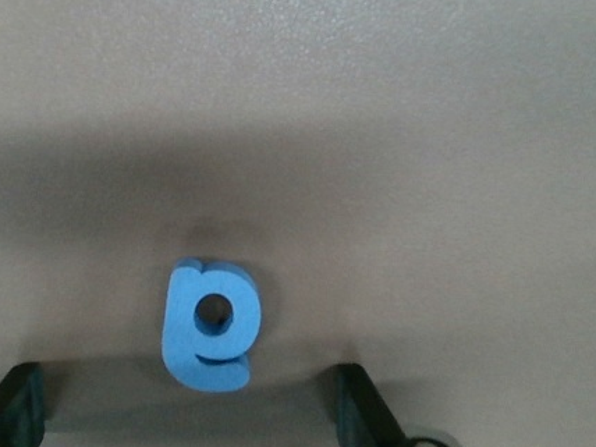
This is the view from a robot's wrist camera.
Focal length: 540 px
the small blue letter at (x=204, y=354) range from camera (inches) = 5
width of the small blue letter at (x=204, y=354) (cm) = 2
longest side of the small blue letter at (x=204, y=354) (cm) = 3
